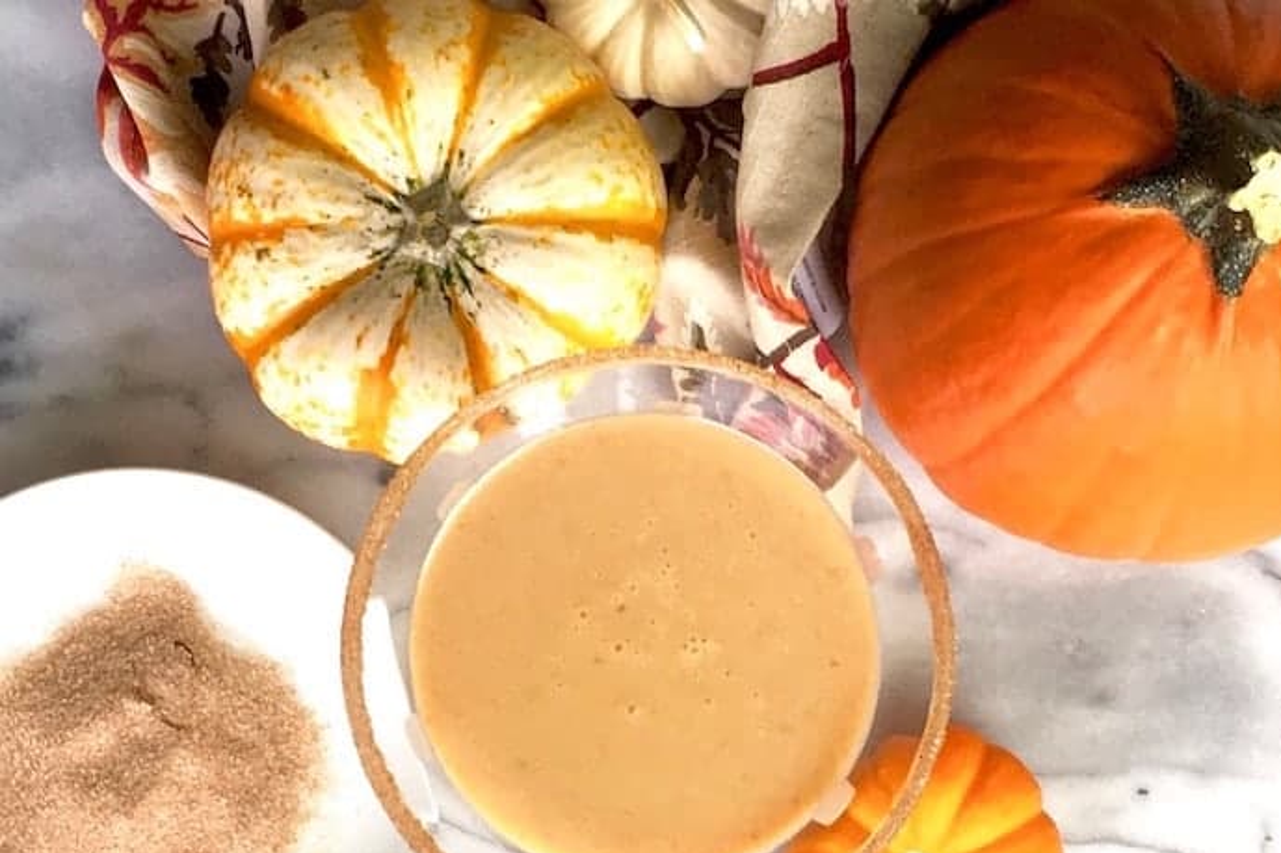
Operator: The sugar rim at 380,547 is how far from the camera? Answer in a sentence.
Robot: The sugar rim at 380,547 sits about 23.4 inches away.
